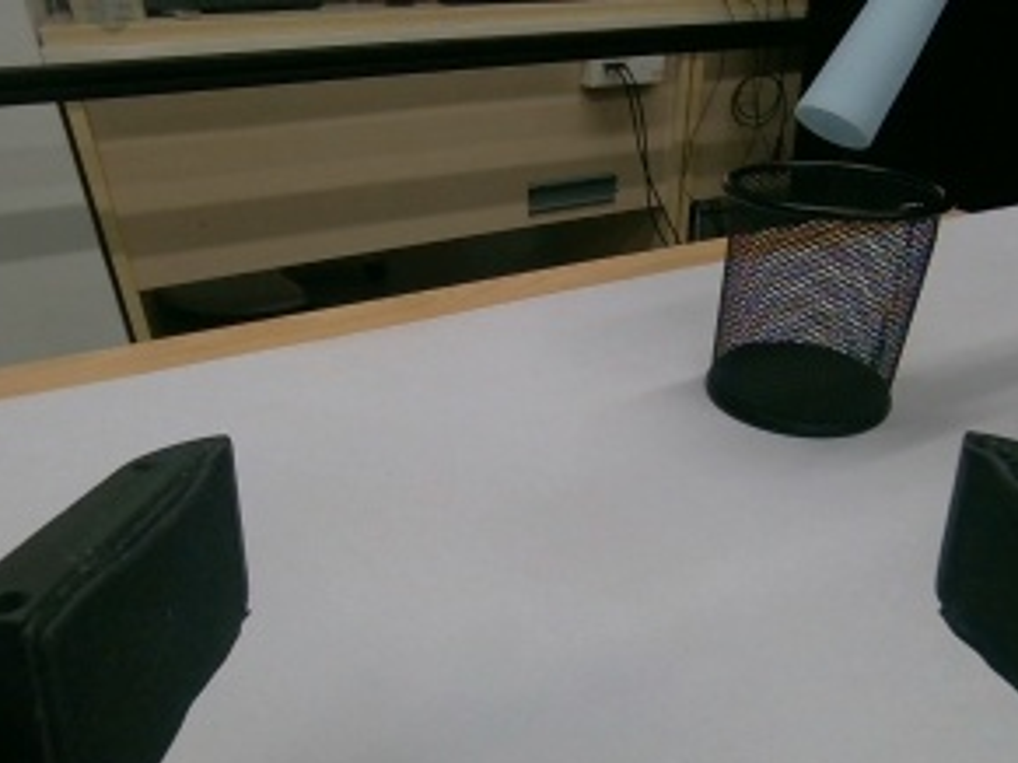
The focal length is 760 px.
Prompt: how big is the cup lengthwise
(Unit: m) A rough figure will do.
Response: Roughly 0.12 m.

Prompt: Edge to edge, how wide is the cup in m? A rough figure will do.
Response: Roughly 0.08 m.

